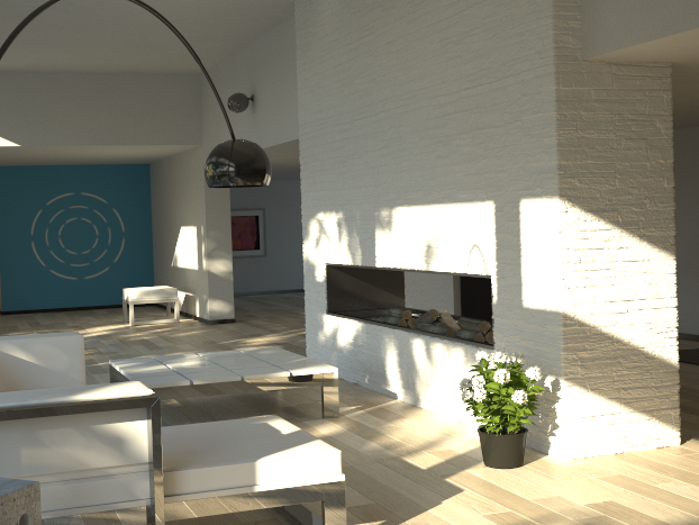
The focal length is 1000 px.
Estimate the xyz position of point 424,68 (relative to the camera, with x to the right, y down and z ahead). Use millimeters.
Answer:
(458, -1196, 6145)

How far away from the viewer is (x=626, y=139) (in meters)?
5.03

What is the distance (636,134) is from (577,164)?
381 mm

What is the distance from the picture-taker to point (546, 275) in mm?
5010

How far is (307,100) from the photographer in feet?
26.5

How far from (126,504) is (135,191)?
1221 centimetres

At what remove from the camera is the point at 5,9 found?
26.5 feet

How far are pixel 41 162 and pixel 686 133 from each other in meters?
8.85

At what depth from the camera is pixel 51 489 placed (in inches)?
129

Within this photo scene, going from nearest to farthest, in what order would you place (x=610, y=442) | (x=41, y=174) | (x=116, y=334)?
(x=610, y=442) → (x=116, y=334) → (x=41, y=174)

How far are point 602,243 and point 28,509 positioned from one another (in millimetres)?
3167

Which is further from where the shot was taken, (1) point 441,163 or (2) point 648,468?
(1) point 441,163

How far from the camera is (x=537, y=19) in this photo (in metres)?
4.96

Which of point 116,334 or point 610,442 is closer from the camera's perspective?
point 610,442

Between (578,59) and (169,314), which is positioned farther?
(169,314)

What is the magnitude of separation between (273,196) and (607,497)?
522 inches

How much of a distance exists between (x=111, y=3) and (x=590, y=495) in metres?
5.68

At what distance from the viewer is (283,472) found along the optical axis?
3.59 metres

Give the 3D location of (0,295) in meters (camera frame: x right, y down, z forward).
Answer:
(-5.20, 0.49, 14.61)

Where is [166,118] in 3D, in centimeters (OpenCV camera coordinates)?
(-220, -173, 1188)

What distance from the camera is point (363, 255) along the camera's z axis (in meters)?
7.14

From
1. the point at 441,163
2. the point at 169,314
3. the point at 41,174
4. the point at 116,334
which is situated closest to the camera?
the point at 441,163

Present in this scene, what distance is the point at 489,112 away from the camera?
5439 millimetres
